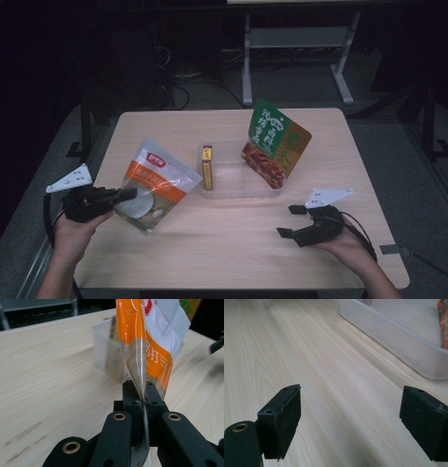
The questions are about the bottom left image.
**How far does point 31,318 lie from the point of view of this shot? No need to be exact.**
approx. 66 in

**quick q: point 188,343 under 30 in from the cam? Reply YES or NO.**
YES

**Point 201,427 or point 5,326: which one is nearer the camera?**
point 201,427

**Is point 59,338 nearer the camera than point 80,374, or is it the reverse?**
point 80,374

